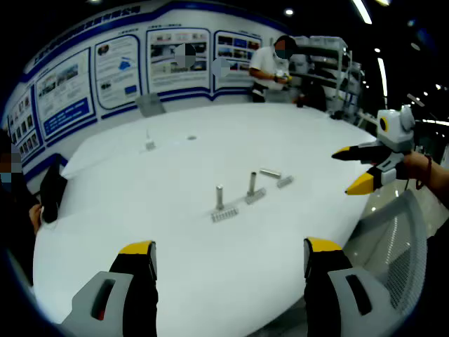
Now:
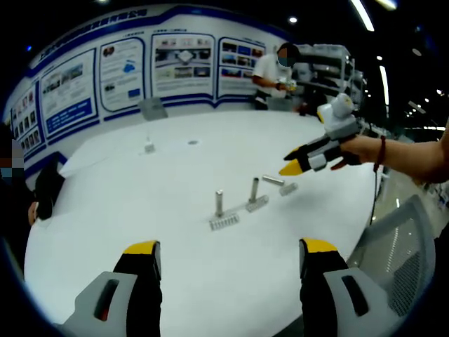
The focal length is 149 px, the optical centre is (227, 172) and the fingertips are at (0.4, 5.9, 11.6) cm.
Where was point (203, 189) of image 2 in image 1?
[203, 185]
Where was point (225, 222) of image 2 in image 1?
[225, 215]
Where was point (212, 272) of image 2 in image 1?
[215, 263]
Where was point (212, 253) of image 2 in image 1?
[214, 244]
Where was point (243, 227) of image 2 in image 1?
[242, 219]
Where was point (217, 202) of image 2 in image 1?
[217, 196]
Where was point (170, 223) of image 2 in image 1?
[172, 219]
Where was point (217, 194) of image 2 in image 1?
[218, 188]
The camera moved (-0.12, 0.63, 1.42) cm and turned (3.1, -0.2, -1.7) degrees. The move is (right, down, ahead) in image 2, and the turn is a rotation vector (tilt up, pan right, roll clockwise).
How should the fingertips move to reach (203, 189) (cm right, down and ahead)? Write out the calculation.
In image 1: (203, 185)
Lens distortion: small
With the camera's turn undone = (203, 185) rotated by (-3.1, 0.2, 1.7) degrees = (203, 192)
Parallax in y = 192 - 189 = 3 px, too small to triangulate
Estimated depth: about 33.8 cm
Right of the camera: about -5.5 cm
Down from the camera: about 4.1 cm
Offset = (right, down, depth) - fingertips = (-5.5, 4.1, 33.8) - (0.4, 5.9, 11.6) = (-5.9, -1.8, 22.2) cm
Between the fingers? no
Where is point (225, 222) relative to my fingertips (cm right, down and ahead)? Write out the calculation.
In image 1: (225, 215)
Lens distortion: small
With the camera's turn undone = (225, 215) rotated by (-3.1, 0.2, 1.7) degrees = (224, 224)
Parallax in y = 224 - 222 = 2 px, too small to triangulate
Estimated depth: about 26.1 cm
Right of the camera: about -0.4 cm
Down from the camera: about 9.2 cm
Offset = (right, down, depth) - fingertips = (-0.4, 9.2, 26.1) - (0.4, 5.9, 11.6) = (-0.8, 3.3, 14.5) cm
Between the fingers? no
